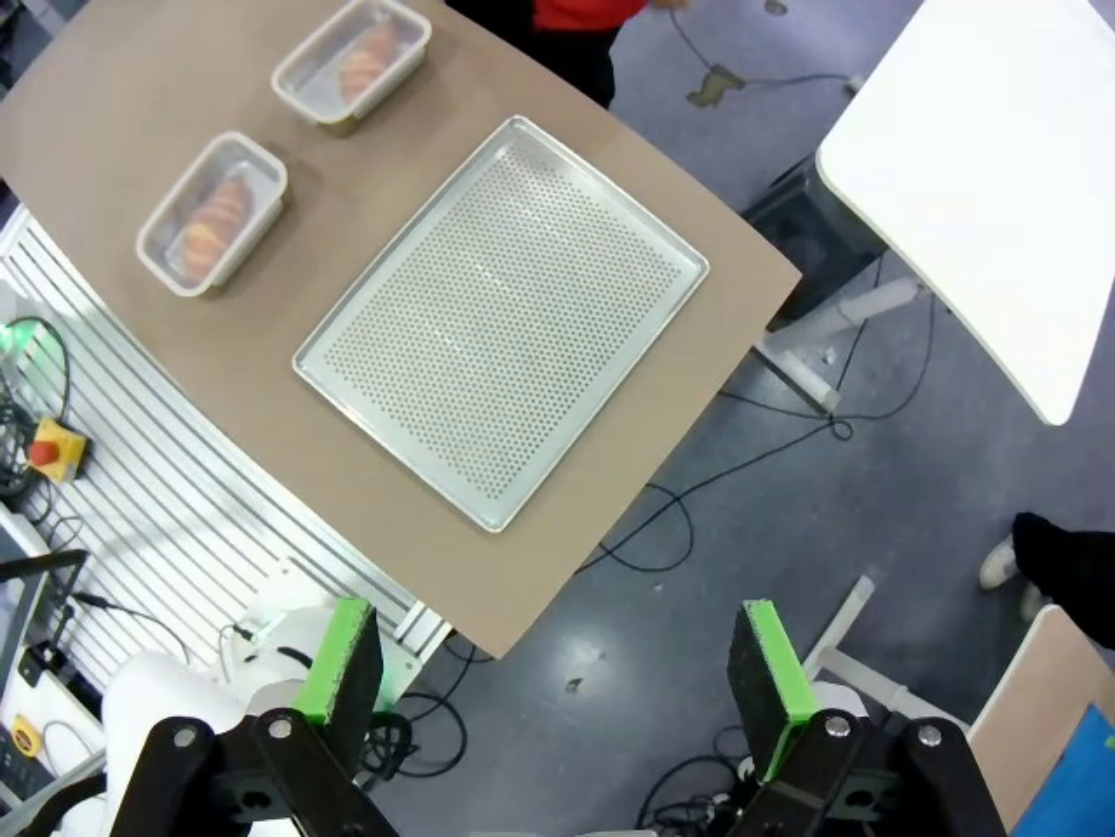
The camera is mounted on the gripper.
| the perforated metal tray width, estimated | 41 cm |
| the perforated metal tray depth value | 71 cm |
